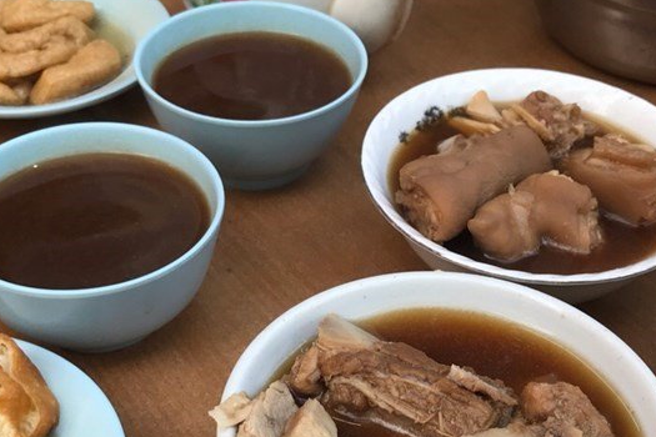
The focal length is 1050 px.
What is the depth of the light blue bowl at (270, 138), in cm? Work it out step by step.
Endpoints: (133, 67), (368, 67)
Real size ≈ 11.6 cm
Size in pixels = 368 - 133 = 235 px
Depth = focal length * real size / size in pixels = 1050 * 11.6 / 235 = 51.8 cm
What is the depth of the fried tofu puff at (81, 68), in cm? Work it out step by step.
Endpoints: (30, 104), (118, 50)
Real size ≈ 5.4 cm
Size in pixels = sqrt((118 - 30)^2 + (104 - 50)^2) = 103 px
Depth = focal length * real size / size in pixels = 1050 * 5.4 / 103 = 55.0 cm
